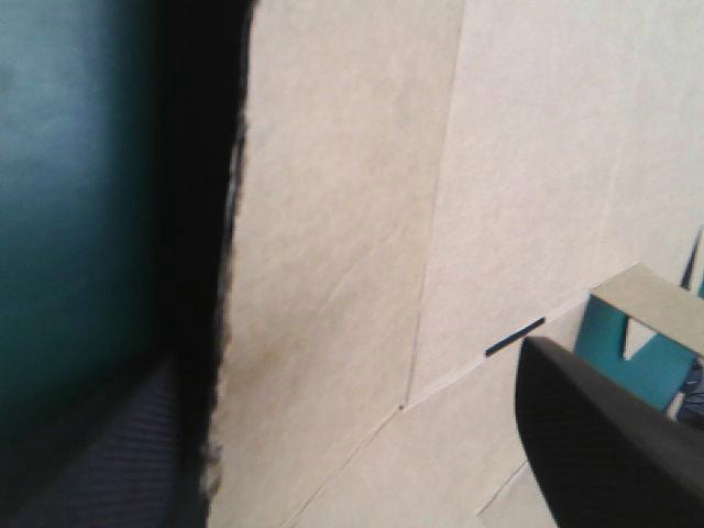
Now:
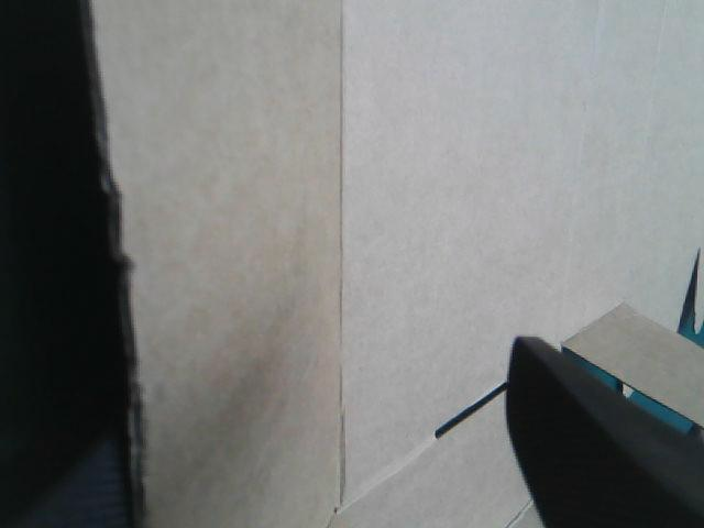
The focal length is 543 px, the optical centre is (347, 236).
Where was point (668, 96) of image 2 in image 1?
[698, 68]
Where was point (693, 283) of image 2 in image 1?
[691, 259]
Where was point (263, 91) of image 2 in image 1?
out of view
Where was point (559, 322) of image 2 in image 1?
[588, 274]
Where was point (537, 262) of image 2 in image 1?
[582, 205]
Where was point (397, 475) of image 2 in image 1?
[451, 387]
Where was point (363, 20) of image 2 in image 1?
out of view
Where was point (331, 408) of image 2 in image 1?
[415, 305]
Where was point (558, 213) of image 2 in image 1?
[604, 161]
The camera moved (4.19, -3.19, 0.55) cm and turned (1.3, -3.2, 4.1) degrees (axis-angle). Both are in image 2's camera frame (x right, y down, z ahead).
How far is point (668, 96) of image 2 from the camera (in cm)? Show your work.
In image 1: (698, 68)
Lens distortion: small
With the camera's turn undone = (698, 68) rotated by (-1.3, 3.2, -4.1) degrees = (727, 49)
Parallax in x = 727 - 668 = 59 px
Pixels from centre = 727 - 347 = 380 px
Depth = (focal length * move right - pixels from centre * move ahead) / parallax = (543 * 4.19 - 380 * 0.55) / 59 = (2275.17 - 209) / 59 = 2066.17 / 59 = 35.0 cm
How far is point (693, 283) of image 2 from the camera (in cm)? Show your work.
In image 1: (691, 259)
Lens distortion: small
With the camera's turn undone = (691, 259) rotated by (-1.3, 3.2, -4.1) degrees = (737, 246)
Parallax in x = 737 - 693 = 44 px
Pixels from centre = 737 - 347 = 390 px
Depth = (focal length * move right - pixels from centre * move ahead) / parallax = (543 * 4.19 - 390 * 0.55) / 44 = (2275.17 - 214.5) / 44 = 2060.67 / 44 = 46.8 cm
